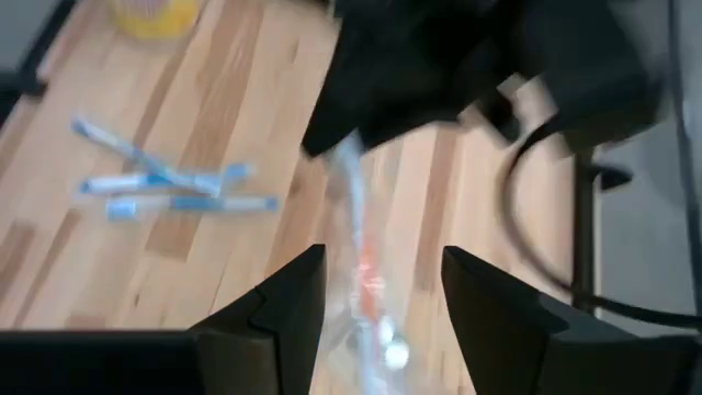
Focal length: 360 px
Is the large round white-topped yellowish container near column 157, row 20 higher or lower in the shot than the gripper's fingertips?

Higher

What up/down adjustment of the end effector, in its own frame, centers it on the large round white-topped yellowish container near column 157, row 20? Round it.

Up by 11 cm

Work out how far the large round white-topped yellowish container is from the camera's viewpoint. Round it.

41 cm

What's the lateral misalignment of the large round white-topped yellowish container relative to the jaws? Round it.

Left by 24 cm

